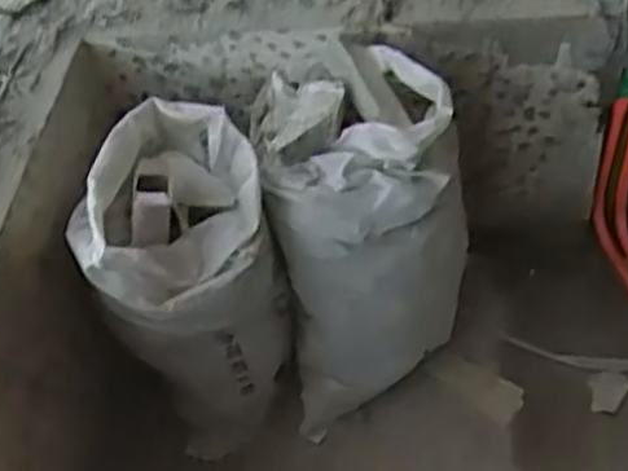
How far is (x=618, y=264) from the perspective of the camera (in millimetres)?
1568

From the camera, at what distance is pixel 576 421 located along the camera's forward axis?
1.416 metres

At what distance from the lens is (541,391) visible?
1452mm

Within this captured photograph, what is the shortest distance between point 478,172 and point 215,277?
56.4cm

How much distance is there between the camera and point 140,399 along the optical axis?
4.627ft

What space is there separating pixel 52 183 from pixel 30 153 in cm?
5.8

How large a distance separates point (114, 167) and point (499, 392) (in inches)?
28.48

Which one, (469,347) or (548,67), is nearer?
(548,67)

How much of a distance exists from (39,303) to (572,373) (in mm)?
865

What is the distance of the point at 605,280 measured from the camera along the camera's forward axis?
156.3cm

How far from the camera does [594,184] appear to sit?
1.518 m

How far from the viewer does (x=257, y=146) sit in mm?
1316

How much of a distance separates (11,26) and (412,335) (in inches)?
31.58

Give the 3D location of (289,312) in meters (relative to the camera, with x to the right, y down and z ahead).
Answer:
(-0.041, 0.127, 1.444)

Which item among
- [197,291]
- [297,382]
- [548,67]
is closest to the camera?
[197,291]

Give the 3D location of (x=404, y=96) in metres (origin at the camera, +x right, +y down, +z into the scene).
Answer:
(0.134, -0.206, 1.299)

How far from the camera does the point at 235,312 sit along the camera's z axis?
1262mm

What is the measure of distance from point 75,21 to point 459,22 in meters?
0.604

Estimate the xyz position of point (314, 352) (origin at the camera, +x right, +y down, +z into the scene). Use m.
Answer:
(0.000, 0.197, 1.470)

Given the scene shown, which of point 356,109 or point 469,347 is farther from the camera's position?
point 469,347

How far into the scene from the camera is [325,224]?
1.252 m

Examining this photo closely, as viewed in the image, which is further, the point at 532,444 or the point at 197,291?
the point at 532,444

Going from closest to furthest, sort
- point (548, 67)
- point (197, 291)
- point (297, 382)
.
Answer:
1. point (197, 291)
2. point (548, 67)
3. point (297, 382)
